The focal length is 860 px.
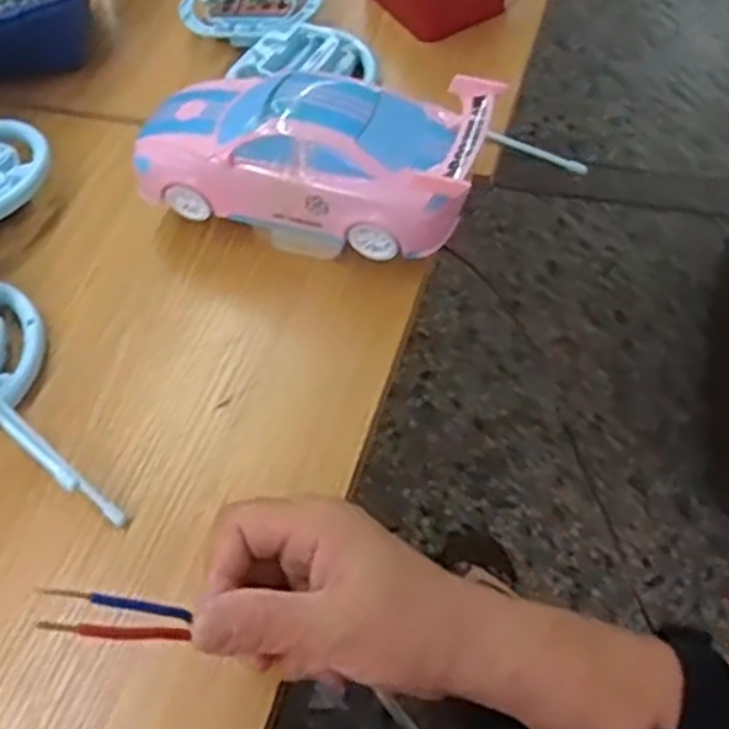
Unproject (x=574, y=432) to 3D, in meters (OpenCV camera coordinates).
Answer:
(0.294, 0.088, 1.253)

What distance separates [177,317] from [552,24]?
1.32 m

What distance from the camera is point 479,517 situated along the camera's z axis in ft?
3.96

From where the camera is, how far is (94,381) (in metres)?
0.47

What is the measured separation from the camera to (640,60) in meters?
1.55

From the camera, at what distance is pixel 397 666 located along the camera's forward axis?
0.33 metres

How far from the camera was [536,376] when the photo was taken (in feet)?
4.28

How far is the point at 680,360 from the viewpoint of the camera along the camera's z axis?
4.183 ft

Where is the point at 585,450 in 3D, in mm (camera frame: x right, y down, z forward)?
(306, 111, 1240)

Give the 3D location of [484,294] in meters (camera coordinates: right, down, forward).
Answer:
(0.190, -0.117, 1.381)

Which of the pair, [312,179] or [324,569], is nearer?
[324,569]

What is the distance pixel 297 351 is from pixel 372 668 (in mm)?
182

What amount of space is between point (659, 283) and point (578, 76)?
44.0cm

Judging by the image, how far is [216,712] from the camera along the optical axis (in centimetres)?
36.6

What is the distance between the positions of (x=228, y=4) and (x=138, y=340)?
0.915ft

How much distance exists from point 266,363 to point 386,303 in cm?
7.2

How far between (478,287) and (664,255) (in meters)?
0.29

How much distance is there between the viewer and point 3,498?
435 mm

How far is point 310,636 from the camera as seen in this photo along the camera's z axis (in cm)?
33.0
